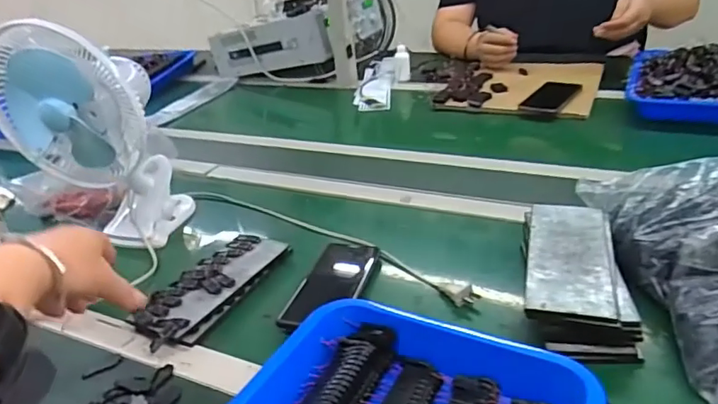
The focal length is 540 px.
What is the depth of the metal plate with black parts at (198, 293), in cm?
64.9
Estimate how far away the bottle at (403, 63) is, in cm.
132.8
